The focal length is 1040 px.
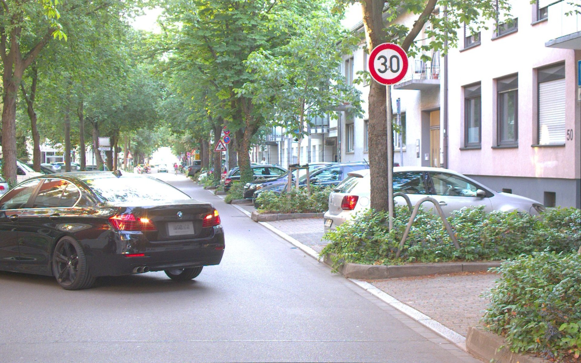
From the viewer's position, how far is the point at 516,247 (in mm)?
14543

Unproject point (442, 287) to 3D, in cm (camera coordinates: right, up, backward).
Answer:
(191, -136, -1287)

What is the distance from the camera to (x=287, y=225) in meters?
26.0

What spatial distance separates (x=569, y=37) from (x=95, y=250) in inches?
536

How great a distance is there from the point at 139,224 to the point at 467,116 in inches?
855

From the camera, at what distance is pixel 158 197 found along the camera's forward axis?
13.3 metres

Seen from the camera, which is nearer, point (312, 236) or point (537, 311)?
point (537, 311)

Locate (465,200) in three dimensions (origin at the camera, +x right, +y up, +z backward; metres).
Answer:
(2.98, -0.37, -17.49)

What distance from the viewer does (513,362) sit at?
24.7ft

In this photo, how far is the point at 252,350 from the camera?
28.1ft

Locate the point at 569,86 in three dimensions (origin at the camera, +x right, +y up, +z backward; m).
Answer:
(6.59, 2.14, -24.38)

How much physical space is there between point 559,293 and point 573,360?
1.71 ft

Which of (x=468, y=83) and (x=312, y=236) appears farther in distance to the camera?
(x=468, y=83)

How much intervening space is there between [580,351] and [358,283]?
7034 mm

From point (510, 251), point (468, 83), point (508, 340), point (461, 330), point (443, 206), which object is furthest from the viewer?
point (468, 83)

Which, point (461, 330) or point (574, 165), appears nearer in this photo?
point (461, 330)

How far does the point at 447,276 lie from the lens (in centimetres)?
1385

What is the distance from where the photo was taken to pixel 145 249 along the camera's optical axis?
39.2 ft

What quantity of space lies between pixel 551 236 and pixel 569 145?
404 inches

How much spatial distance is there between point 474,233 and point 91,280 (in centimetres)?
556

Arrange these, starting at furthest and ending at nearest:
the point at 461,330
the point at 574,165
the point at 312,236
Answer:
the point at 574,165 > the point at 312,236 > the point at 461,330

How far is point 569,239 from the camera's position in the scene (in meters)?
14.7

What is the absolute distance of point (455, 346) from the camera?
29.5ft
